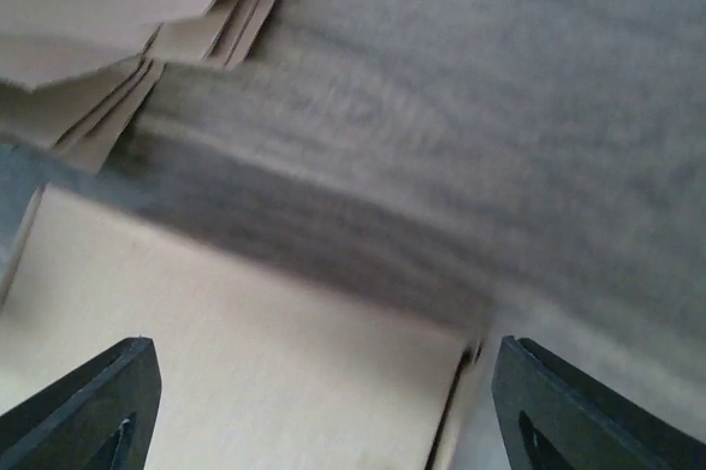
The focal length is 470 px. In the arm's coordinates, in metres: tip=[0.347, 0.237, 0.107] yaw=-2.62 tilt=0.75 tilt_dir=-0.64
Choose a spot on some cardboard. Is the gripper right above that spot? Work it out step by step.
Cardboard: at (298, 384)
Spot straight below the gripper: (376, 351)
Offset right in the image ~ -0.024 m
Offset up in the image ~ -0.010 m
Image right, in the arm's axes = (cos(yaw), sin(yaw)) = (cos(-2.62), sin(-2.62)) = (-0.867, -0.498)
Image up, in the arm's axes = (-sin(yaw), cos(yaw)) = (0.498, -0.867)
Move = offset right * image right + offset up * image up = -0.024 * (-0.867, -0.498) + (-0.010) * (0.498, -0.867) = (0.016, 0.021) m
Goal = tip + move = (0.347, 0.237) + (0.016, 0.021) = (0.363, 0.258) m
Distance to move = sqrt(0.016**2 + 0.021**2) = 0.026 m
Lined up (within 0.02 m)? 0.026 >= 0.02, so no
